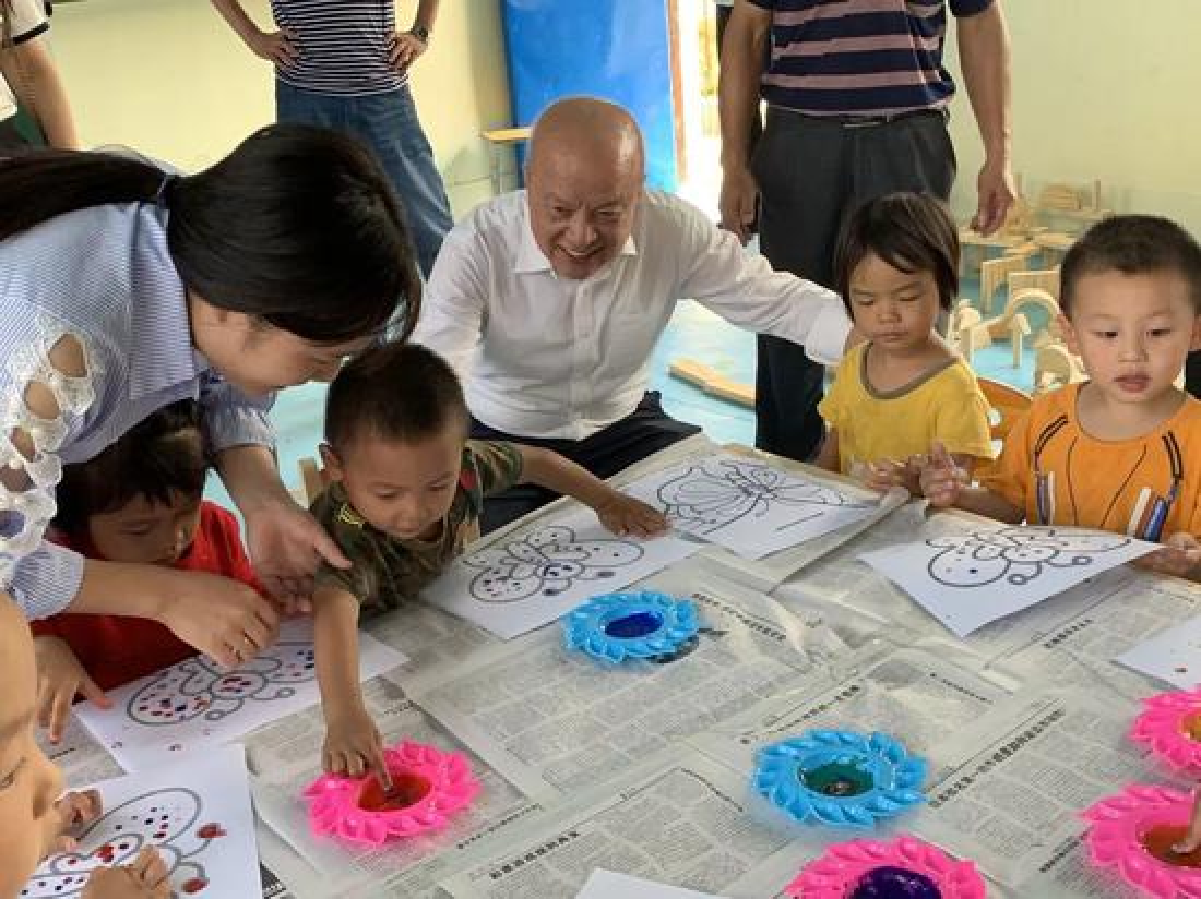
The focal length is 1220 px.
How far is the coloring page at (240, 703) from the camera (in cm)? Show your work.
Endpoints: (98, 742), (378, 640)
Actual size: about 27.8 cm
Apparent size = sqrt((378 - 98)^2 + (742 - 640)^2) = 298 px
Depth = focal length * actual size / apparent size = 1220 * 27.8 / 298 = 113.8 cm
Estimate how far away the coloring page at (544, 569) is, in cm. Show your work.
Endpoints: (425, 597), (696, 545)
Actual size: about 30.0 cm
Apparent size = sqrt((696 - 425)^2 + (597 - 545)^2) = 276 px
Depth = focal length * actual size / apparent size = 1220 * 30.0 / 276 = 132.6 cm
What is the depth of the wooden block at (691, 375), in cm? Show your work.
Endpoints: (669, 364), (710, 379)
Actual size: about 13.1 cm
Apparent size = sqrt((710 - 669)^2 + (379 - 364)^2) = 44 px
Depth = focal length * actual size / apparent size = 1220 * 13.1 / 44 = 363.2 cm
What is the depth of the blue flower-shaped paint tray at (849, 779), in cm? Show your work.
Endpoints: (752, 771), (924, 785)
Actual size: about 13.1 cm
Apparent size = sqrt((924 - 752)^2 + (785 - 771)^2) = 173 px
Depth = focal length * actual size / apparent size = 1220 * 13.1 / 173 = 92.4 cm
